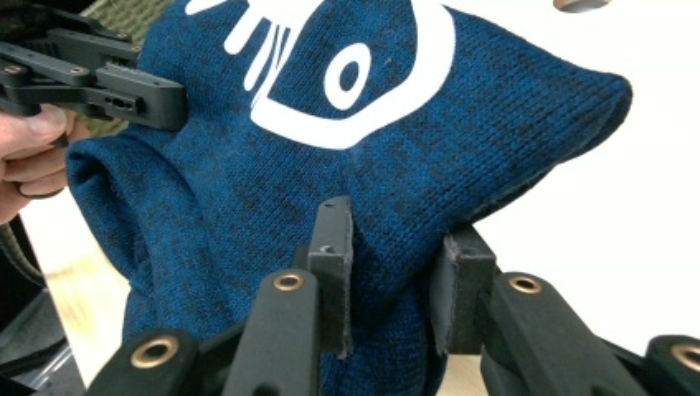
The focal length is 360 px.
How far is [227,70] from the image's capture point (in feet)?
0.555

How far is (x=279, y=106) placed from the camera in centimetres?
13.0

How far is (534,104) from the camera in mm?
67

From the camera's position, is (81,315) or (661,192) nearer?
(661,192)

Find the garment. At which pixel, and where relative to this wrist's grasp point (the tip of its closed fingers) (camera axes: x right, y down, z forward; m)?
[331,149], offset (-0.014, -0.020, -0.011)

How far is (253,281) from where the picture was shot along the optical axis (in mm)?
115

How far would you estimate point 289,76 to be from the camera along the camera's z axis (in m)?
0.126

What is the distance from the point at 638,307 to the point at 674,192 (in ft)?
0.246

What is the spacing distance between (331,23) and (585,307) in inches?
7.44

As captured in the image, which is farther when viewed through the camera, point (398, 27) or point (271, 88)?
point (271, 88)

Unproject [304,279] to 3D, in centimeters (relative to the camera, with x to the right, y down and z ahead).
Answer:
(-0.8, 1.5, 6.6)

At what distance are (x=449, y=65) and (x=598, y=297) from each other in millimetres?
176

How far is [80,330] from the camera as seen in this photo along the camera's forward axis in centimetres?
31.9

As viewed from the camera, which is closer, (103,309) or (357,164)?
(357,164)

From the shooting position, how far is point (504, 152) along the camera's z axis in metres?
0.070

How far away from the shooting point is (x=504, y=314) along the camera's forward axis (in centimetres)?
6.0

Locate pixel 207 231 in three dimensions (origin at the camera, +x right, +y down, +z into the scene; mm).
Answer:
(-61, 15, 155)

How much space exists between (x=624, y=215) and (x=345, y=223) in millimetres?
204
